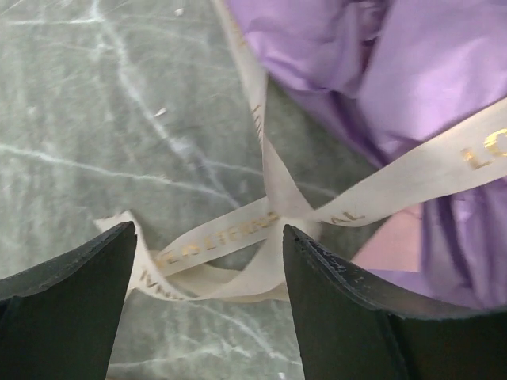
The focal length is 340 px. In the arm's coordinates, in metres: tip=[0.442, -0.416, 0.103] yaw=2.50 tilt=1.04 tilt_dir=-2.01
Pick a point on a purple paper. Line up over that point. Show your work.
Purple paper: at (391, 66)
Going straight down, the gripper lands at: (253, 233)
Error right in the image ≈ 0.075 m
Error up in the image ≈ 0.061 m
Image right, in the arm's axes = (cos(yaw), sin(yaw)) = (cos(2.50), sin(2.50)) = (-0.801, 0.598)
Image up, in the arm's axes = (-sin(yaw), cos(yaw)) = (-0.598, -0.801)
Move = error right × image right + error up × image up = 0.075 × (-0.801, 0.598) + 0.061 × (-0.598, -0.801) = (-0.097, -0.004) m
Target = tip + move = (0.442, -0.416) + (-0.097, -0.004) = (0.345, -0.420) m
Distance to move = √((-0.097)² + (-0.004)²) = 0.097 m
Already lined up (within 0.02 m)? 0.097 ≥ 0.02, so no
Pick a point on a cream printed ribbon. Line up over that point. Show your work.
Cream printed ribbon: at (503, 140)
Going straight down, the gripper lands at: (253, 233)
Error right in the image ≈ 0.107 m
Error up in the image ≈ 0.032 m
Image right, in the arm's axes = (cos(yaw), sin(yaw)) = (cos(2.50), sin(2.50)) = (-0.801, 0.598)
Image up, in the arm's axes = (-sin(yaw), cos(yaw)) = (-0.598, -0.801)
Move = error right × image right + error up × image up = 0.107 × (-0.801, 0.598) + 0.032 × (-0.598, -0.801) = (-0.105, 0.038) m
Target = tip + move = (0.442, -0.416) + (-0.105, 0.038) = (0.337, -0.378) m
Distance to move = √((-0.105)² + 0.038²) = 0.112 m
Already lined up (within 0.02 m)? 0.112 ≥ 0.02, so no
